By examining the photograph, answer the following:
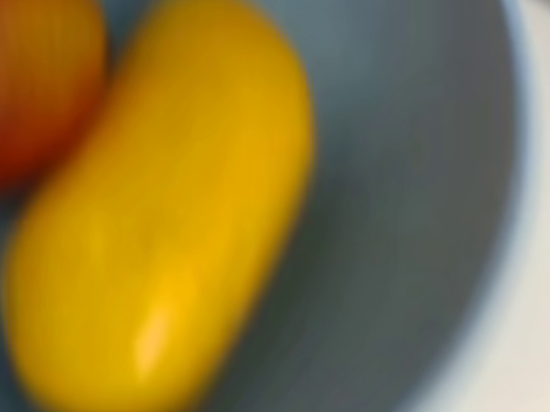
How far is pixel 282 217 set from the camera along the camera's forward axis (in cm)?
27.4

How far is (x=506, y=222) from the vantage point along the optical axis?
0.775 feet

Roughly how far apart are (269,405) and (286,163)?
0.057 metres

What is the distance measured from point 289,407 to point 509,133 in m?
0.076

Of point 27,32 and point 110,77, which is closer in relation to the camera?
point 27,32

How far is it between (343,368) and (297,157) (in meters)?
0.053

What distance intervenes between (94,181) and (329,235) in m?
0.064

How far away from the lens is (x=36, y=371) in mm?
251

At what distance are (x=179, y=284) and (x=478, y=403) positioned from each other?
4.37 inches

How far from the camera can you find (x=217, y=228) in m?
0.258

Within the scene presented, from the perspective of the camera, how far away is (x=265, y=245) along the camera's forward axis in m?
0.270

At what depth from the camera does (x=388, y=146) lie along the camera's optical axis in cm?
27.2

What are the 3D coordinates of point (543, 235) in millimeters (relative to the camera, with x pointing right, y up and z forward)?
(77, -9, 334)

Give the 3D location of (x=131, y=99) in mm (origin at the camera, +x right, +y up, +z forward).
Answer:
(-34, 25, 263)

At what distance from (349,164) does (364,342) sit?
1.95 inches

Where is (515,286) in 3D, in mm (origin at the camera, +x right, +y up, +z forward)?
(68, -23, 330)

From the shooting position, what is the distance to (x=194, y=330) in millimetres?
256

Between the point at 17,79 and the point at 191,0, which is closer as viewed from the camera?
the point at 17,79

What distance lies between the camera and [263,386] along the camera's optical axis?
0.865 feet

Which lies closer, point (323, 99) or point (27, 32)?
point (27, 32)

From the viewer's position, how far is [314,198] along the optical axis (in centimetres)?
29.2
